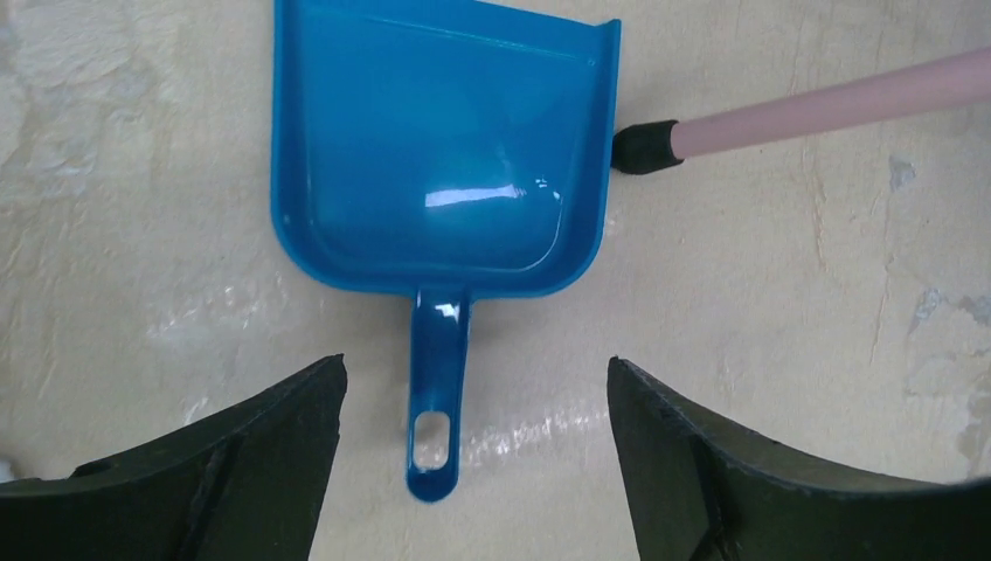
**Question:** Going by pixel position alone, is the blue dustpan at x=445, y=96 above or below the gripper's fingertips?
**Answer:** above

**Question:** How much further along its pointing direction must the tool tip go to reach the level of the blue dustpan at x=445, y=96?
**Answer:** 9.6cm

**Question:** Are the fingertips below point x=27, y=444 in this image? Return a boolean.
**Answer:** false

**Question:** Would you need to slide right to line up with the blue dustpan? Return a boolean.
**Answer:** false

